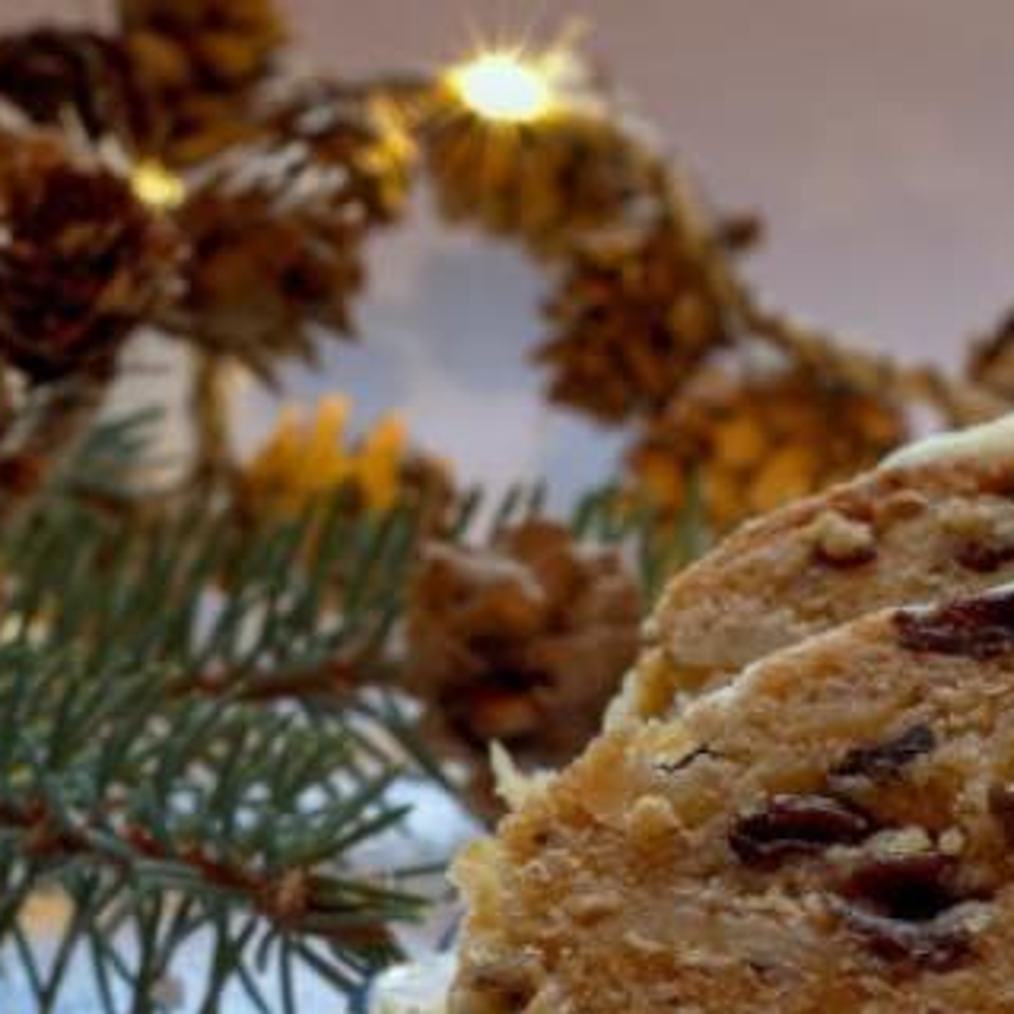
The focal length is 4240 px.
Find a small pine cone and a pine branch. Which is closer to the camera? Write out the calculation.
Small pine cone: pixel (519, 646), depth ≈ 38.0 cm
Pine branch: pixel (90, 824), depth ≈ 34.2 cm
Comparison: 34.2 < 38.0
Answer: pine branch
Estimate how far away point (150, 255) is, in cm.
38.4
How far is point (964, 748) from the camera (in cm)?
27.8
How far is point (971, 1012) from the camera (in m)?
0.272
